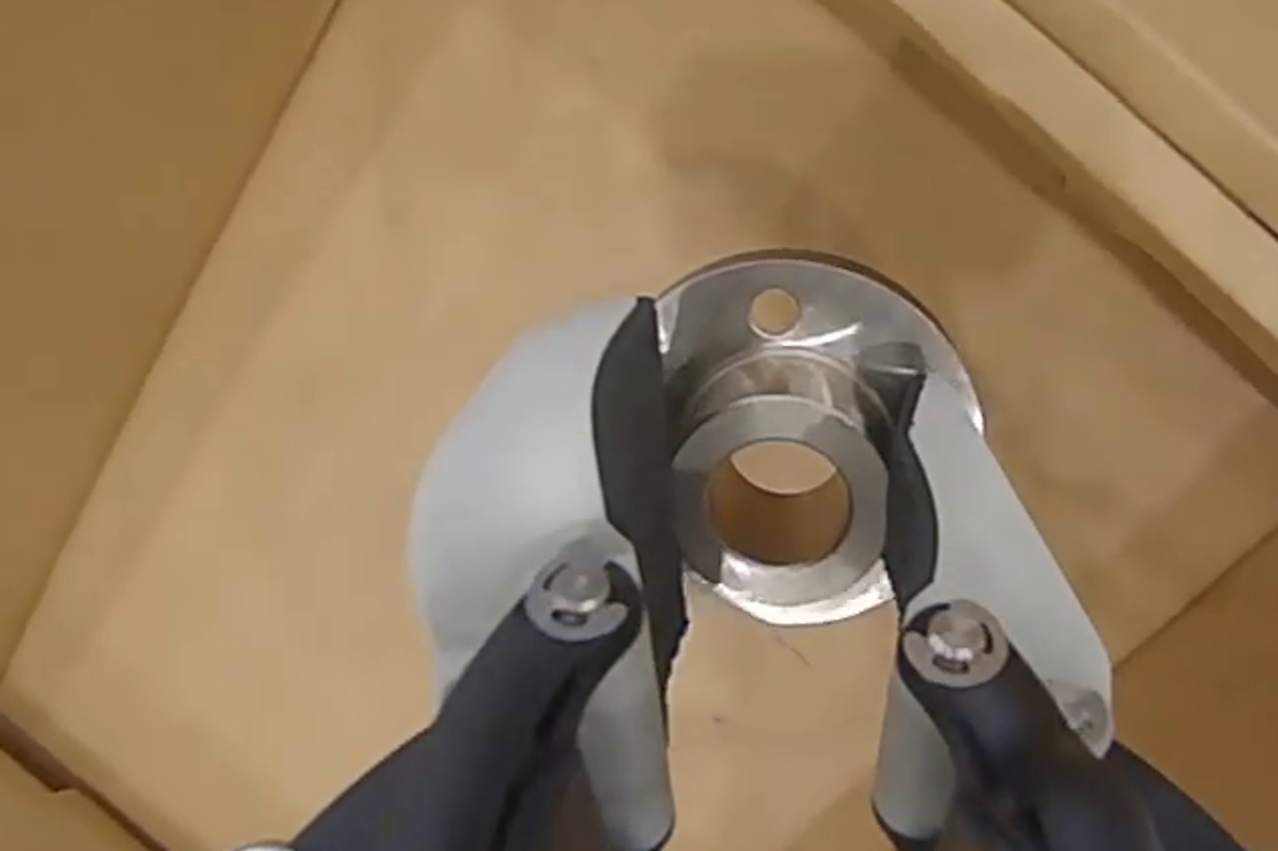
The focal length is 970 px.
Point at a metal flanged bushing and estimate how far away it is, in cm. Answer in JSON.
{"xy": [793, 365], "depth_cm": 12.5}
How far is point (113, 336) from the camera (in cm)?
20.5
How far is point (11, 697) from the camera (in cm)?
25.9
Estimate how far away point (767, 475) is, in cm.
13.6
